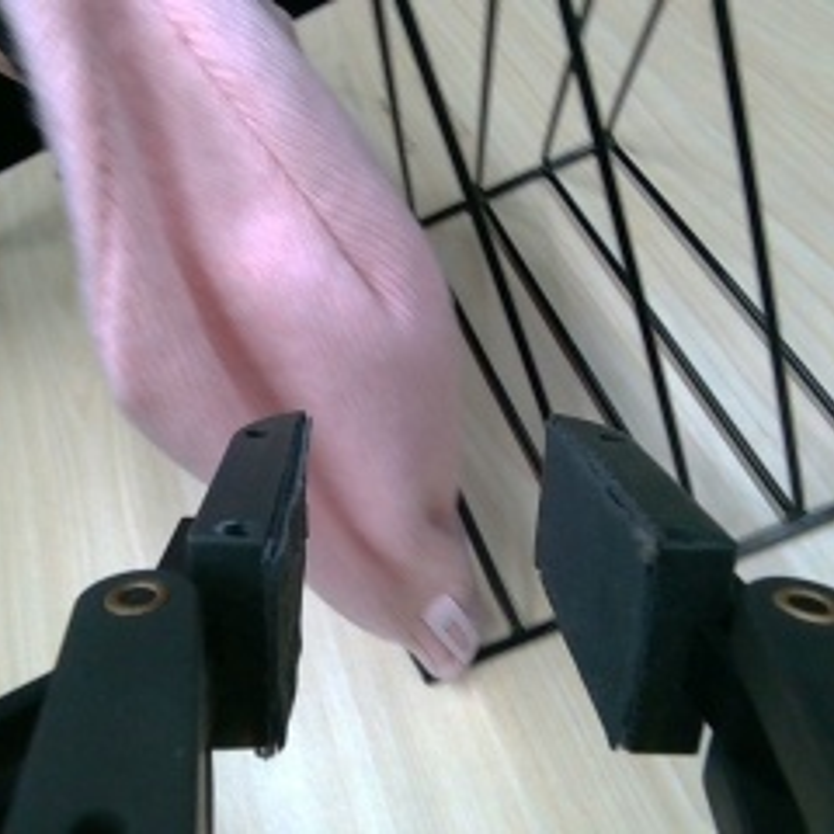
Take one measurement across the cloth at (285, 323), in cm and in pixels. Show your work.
Actual size ≈ 6.6 cm
Edges: (110, 371), (442, 281)
Size in the image = √((442 - 110)² + (371 - 281)²) = 344 px
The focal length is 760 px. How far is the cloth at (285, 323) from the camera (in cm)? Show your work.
Distance from the camera = focal length · actual size / size in the image = 760 · 6.6 / 344 = 14.6 cm
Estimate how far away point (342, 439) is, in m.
0.161
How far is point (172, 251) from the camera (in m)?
0.137
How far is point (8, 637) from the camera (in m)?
0.304
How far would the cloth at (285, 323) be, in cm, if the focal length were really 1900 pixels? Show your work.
Distance from the camera = focal length · actual size / size in the image = 1900 · 6.6 / 344 = 36.5 cm
